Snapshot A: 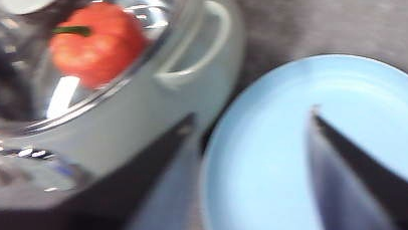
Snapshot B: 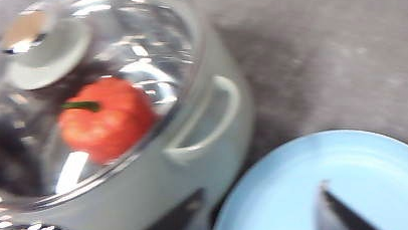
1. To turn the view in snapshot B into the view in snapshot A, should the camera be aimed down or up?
Down.
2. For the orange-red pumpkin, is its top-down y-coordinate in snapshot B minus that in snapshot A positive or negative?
Positive.
